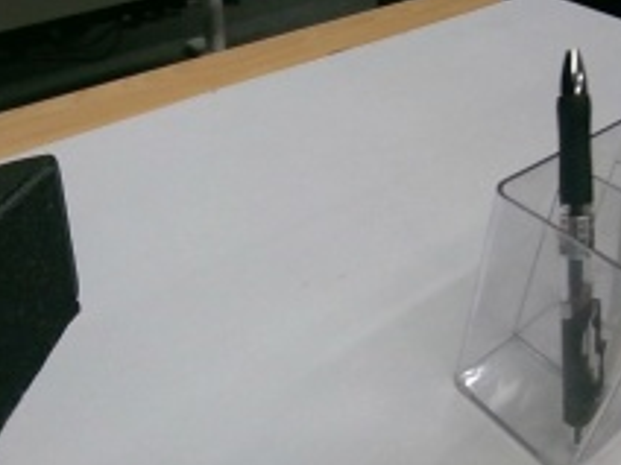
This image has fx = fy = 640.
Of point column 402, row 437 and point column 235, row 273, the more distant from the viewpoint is point column 235, row 273.
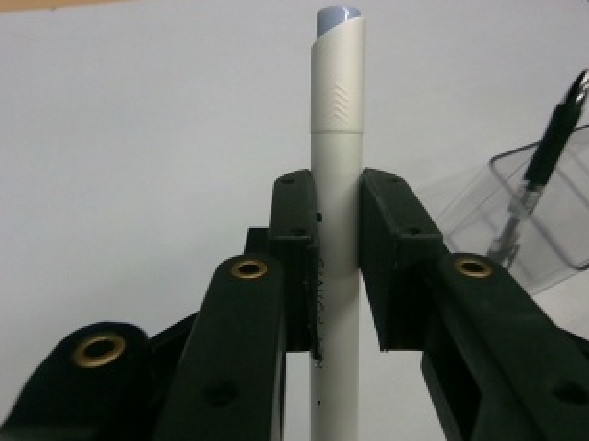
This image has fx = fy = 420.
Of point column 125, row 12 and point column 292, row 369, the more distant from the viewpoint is point column 125, row 12.
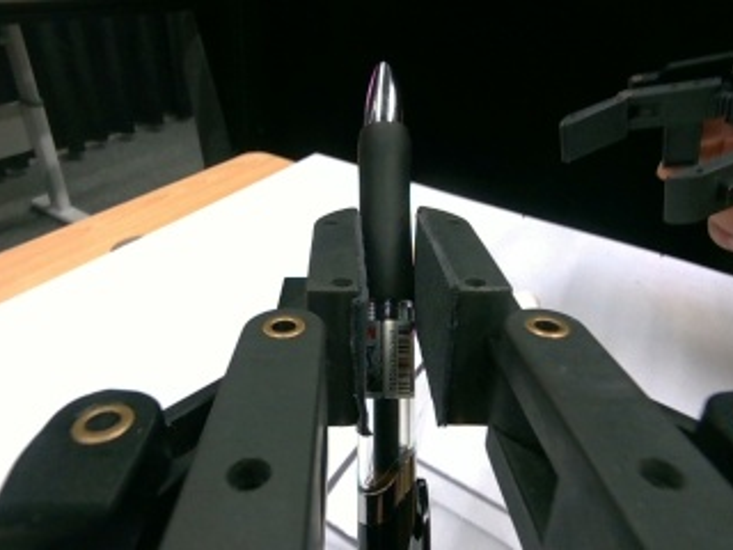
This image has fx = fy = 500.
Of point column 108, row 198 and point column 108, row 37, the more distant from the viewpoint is point column 108, row 37.
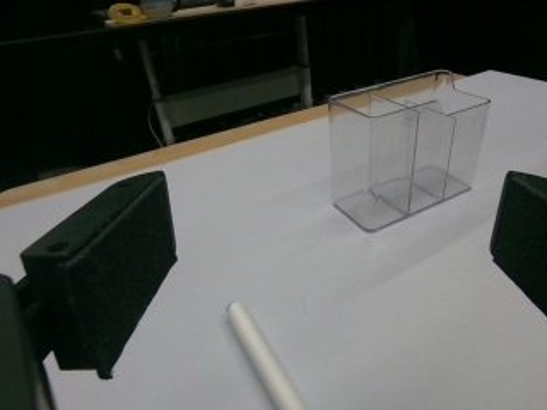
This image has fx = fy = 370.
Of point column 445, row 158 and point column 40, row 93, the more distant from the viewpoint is point column 40, row 93.
